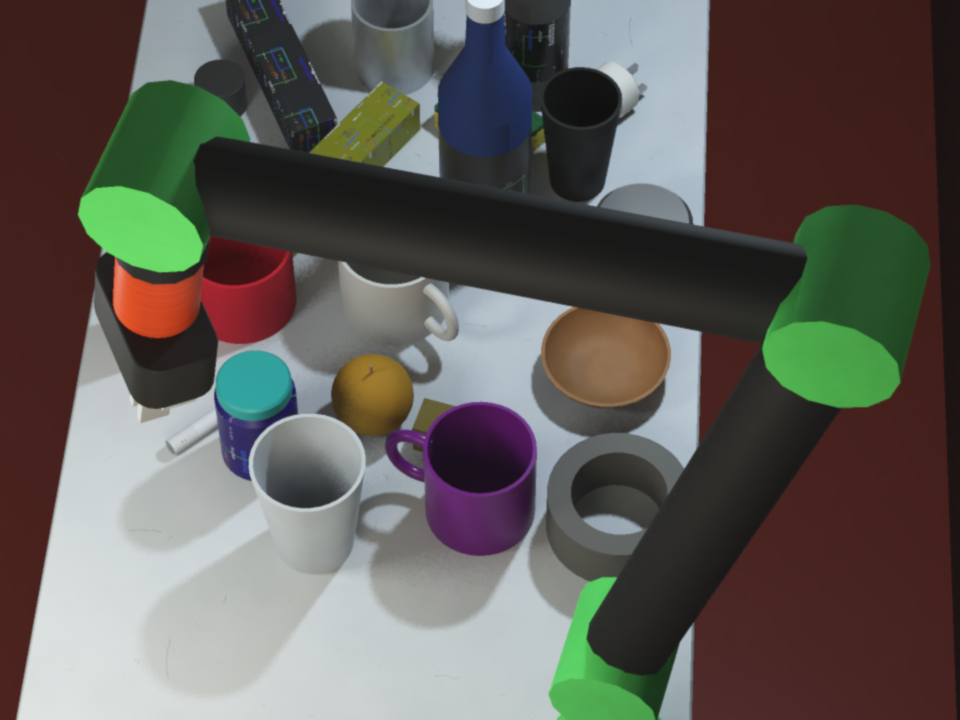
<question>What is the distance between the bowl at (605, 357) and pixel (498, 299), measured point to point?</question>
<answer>About 11 centimetres</answer>
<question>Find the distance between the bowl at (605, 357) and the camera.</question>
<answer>About 230 centimetres</answer>
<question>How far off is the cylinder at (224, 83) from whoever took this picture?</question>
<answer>About 243 centimetres</answer>
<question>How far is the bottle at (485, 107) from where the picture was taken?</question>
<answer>About 220 centimetres</answer>
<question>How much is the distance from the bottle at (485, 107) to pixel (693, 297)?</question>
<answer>About 69 centimetres</answer>
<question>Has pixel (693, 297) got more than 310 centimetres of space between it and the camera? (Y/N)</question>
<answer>N</answer>
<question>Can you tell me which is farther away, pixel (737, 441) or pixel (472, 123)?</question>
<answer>Pixel (472, 123)</answer>
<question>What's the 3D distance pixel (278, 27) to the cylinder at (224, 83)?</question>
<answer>About 8 centimetres</answer>
